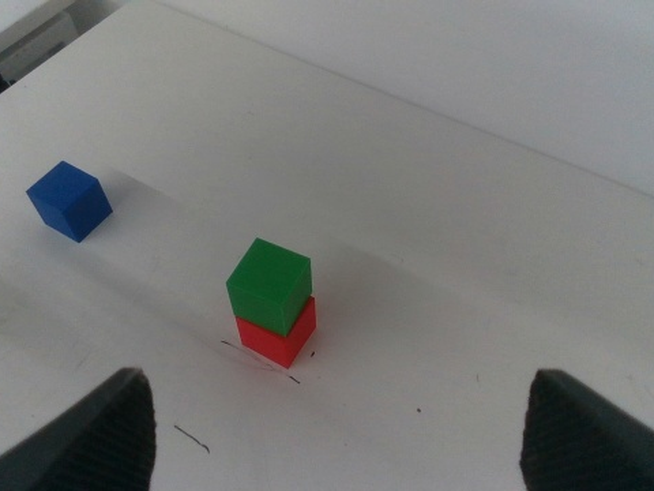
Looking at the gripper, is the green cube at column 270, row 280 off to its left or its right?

left

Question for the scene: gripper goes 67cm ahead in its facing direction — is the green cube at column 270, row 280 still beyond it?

no

